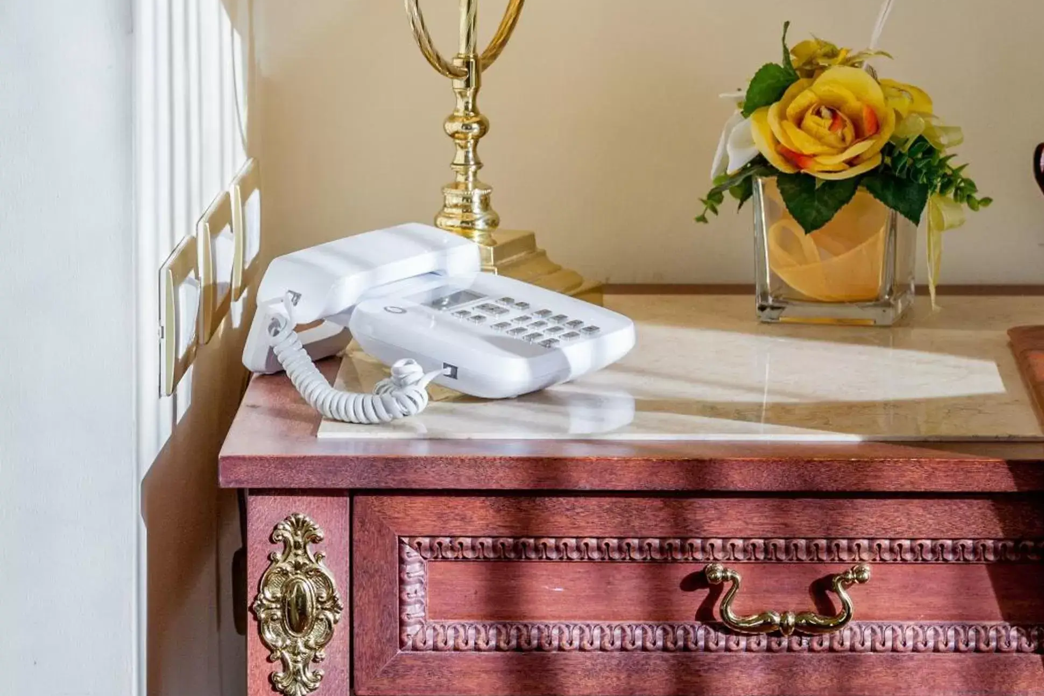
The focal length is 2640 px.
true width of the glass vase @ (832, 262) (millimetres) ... 96
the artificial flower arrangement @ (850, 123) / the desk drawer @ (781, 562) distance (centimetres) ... 33.8
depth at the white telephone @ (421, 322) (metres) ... 1.692
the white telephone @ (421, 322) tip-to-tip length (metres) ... 0.245
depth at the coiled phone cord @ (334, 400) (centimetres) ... 164.5
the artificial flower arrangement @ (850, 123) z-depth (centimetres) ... 180.8
